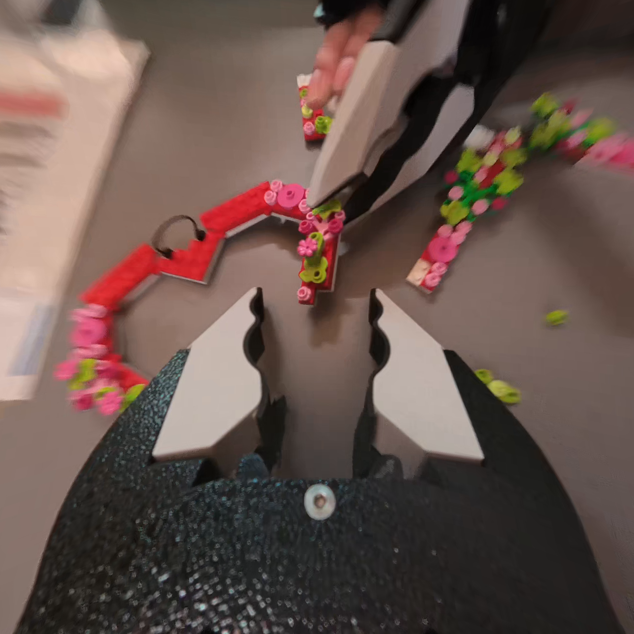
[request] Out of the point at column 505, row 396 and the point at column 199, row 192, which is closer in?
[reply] the point at column 505, row 396
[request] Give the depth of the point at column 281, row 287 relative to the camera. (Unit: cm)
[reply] 16.4 cm
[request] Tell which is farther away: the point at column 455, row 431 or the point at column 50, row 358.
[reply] the point at column 50, row 358
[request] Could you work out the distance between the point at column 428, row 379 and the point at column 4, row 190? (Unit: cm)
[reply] 30.3 cm
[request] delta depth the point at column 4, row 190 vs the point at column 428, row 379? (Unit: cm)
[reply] 11.1 cm
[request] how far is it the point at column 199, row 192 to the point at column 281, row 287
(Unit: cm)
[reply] 9.3 cm
